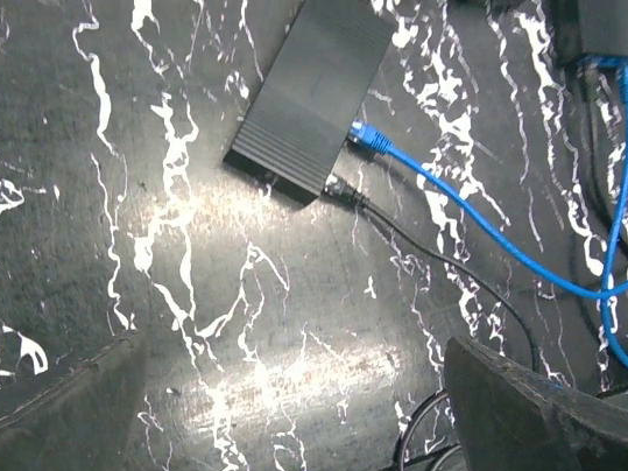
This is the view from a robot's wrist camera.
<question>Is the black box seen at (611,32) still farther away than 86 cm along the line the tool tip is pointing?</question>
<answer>No</answer>
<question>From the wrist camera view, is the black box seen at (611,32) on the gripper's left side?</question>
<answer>No</answer>
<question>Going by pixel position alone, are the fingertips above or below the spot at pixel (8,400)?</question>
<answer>Above</answer>
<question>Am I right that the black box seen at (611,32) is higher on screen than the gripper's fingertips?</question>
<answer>Yes</answer>
